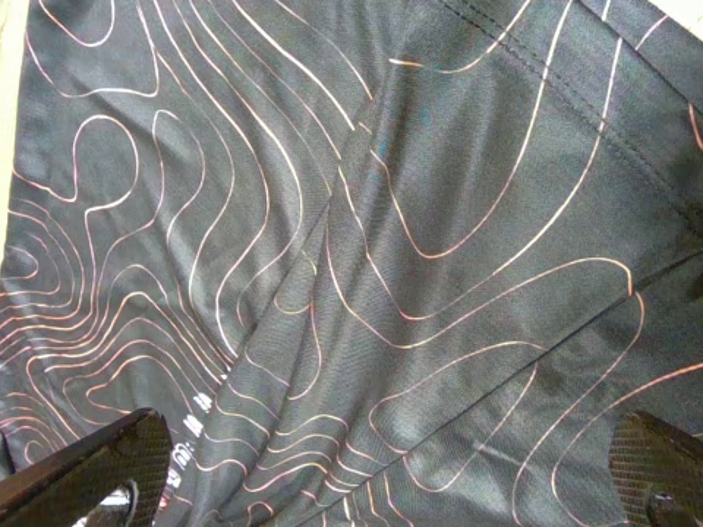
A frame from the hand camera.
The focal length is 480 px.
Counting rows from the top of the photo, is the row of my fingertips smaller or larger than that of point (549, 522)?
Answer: Smaller.
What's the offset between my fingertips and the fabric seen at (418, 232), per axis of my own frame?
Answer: Right 0.009 metres, up 0.013 metres, forward 0.080 metres.
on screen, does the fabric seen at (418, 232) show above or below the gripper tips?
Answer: Above.
